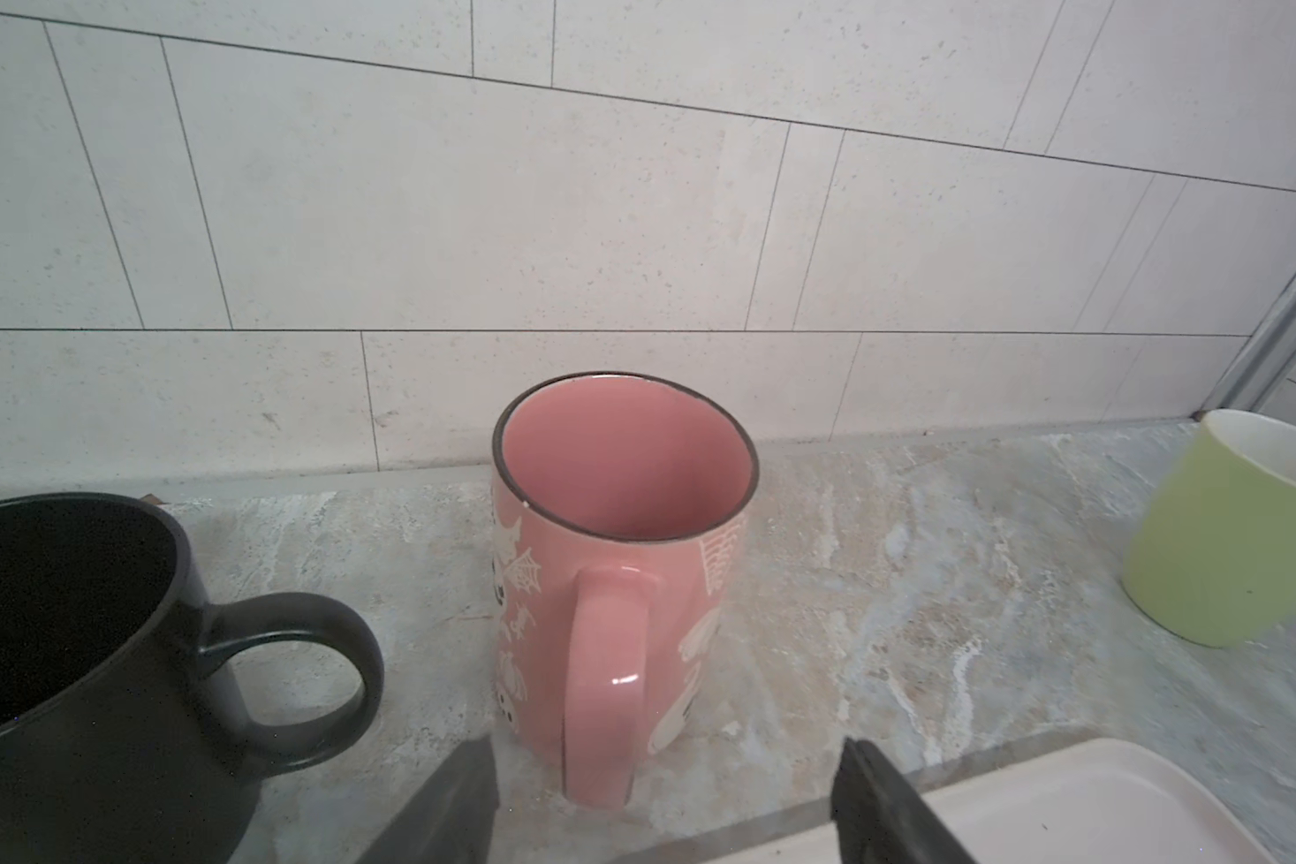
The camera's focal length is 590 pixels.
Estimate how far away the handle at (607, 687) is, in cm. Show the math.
Physical span: about 1.8 cm
Endpoints: (566, 684), (643, 690)
Span in the image = sqrt((643 - 566)^2 + (690 - 684)^2) = 77 px
Distance from the camera = focal length * physical span / span in the image = 590 * 1.8 / 77 = 13.8 cm
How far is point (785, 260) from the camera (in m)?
0.385
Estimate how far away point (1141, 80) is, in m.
0.389
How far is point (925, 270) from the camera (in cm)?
42.2
